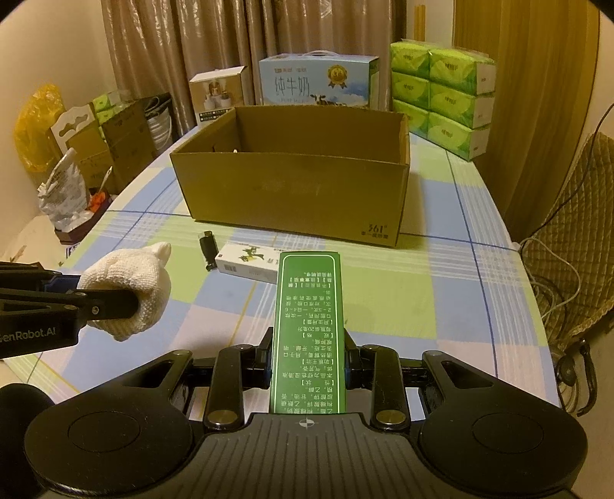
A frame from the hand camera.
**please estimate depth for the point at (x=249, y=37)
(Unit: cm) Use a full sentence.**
The camera sees the point at (x=249, y=37) at a depth of 115.1 centimeters.

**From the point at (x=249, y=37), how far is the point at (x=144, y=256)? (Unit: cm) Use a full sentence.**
Going straight from the point at (x=249, y=37) to the point at (x=144, y=256) covers 158.1 centimeters.

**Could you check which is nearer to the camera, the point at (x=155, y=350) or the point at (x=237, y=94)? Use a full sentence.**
In the comparison between the point at (x=155, y=350) and the point at (x=237, y=94), the closer to the camera is the point at (x=155, y=350).

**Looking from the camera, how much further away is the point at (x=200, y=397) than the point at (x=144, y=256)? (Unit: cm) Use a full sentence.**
Along the viewing axis, the point at (x=200, y=397) lies beyond the point at (x=144, y=256) by 7.6 centimeters.

